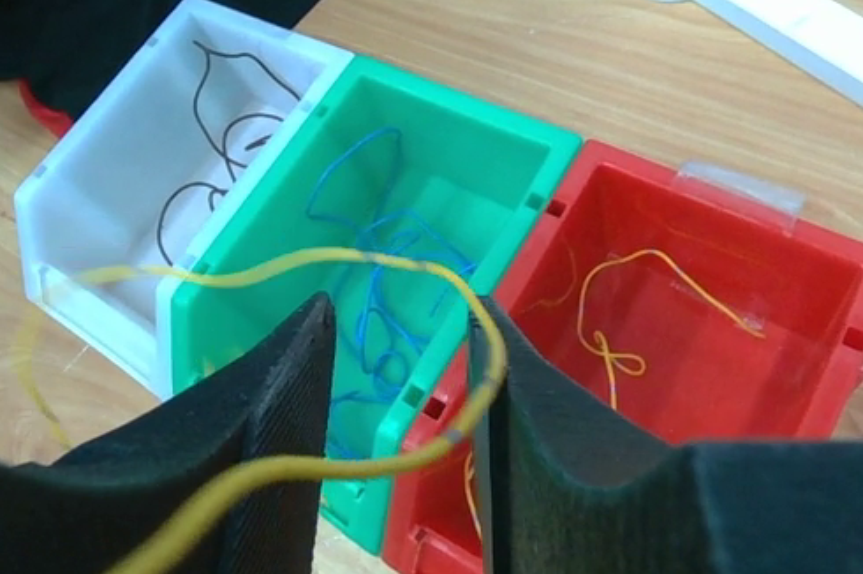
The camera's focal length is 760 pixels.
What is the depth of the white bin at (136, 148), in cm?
38.7
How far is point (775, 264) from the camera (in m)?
0.28
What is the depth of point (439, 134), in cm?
35.6
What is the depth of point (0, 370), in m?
0.42
